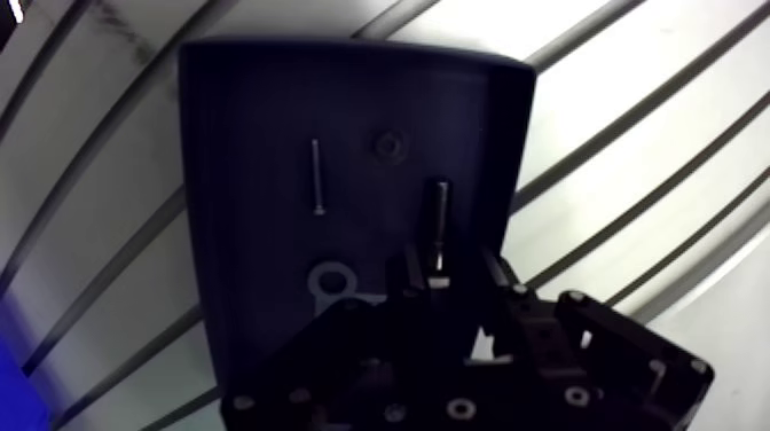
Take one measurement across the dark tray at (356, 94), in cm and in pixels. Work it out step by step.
True size ≈ 12.6 cm
Opposite edges: (189, 213), (507, 213)
Apparent size = 507 - 189 = 318 px
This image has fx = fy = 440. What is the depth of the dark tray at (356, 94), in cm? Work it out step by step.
Distance from the camera = focal length · true size / apparent size = 440 · 12.6 / 318 = 17.4 cm
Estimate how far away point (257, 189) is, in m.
0.18
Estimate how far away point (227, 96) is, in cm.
16.2
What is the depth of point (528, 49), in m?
0.17
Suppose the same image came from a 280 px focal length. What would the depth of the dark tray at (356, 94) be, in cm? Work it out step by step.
Distance from the camera = focal length · true size / apparent size = 280 · 12.6 / 318 = 11.1 cm
